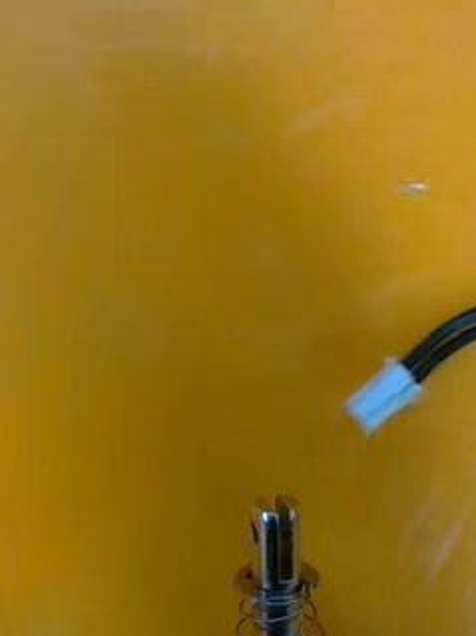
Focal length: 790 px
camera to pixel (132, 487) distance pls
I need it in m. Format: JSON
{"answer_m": 0.102}
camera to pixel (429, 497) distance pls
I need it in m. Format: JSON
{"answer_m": 0.103}
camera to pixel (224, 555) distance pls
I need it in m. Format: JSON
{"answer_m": 0.105}
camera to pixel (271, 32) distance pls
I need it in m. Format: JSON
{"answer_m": 0.089}
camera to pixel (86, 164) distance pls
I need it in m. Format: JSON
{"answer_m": 0.092}
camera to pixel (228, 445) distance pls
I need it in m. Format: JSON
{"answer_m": 0.101}
